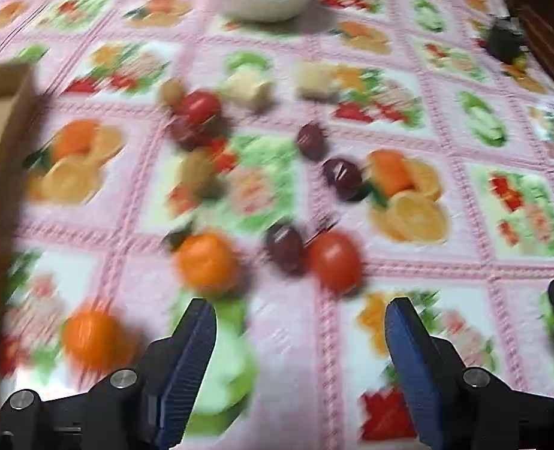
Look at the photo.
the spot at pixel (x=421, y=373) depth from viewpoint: 8cm.
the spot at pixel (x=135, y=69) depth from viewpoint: 30cm.
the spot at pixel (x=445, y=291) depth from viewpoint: 21cm.
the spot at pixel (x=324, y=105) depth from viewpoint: 31cm.
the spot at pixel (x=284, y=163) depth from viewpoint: 26cm.
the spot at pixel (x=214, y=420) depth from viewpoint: 16cm.
